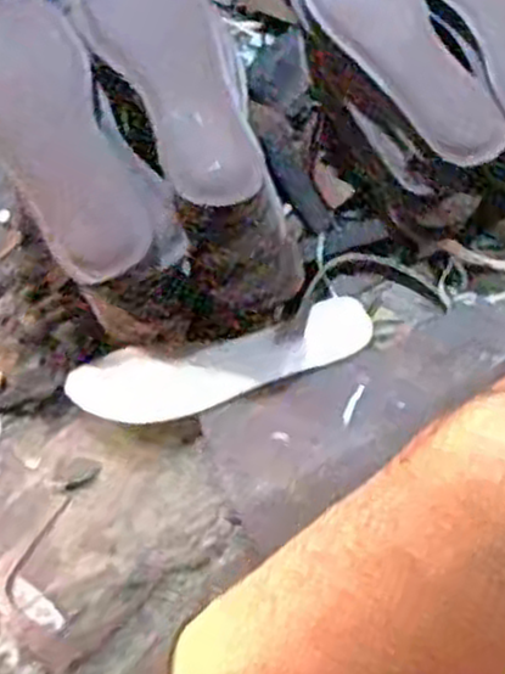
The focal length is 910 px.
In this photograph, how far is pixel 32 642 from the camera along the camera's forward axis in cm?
64.4

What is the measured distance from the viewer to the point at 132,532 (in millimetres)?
665

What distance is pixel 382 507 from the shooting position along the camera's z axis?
1.059 ft

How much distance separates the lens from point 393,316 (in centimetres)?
70.6

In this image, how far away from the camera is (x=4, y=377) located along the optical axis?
759mm

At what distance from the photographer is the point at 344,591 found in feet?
1.048

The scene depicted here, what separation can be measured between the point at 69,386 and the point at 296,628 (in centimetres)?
44.2

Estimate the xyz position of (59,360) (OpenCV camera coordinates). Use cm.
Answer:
(-14.7, 1.5, 74.9)

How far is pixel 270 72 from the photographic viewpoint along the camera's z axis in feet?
2.600

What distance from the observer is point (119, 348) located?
743 millimetres

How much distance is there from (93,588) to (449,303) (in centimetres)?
32.1

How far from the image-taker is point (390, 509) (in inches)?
12.61

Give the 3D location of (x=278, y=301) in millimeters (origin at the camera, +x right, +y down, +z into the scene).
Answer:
(21, -29, 706)

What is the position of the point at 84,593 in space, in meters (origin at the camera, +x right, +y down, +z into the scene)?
(-0.106, 0.165, 0.649)
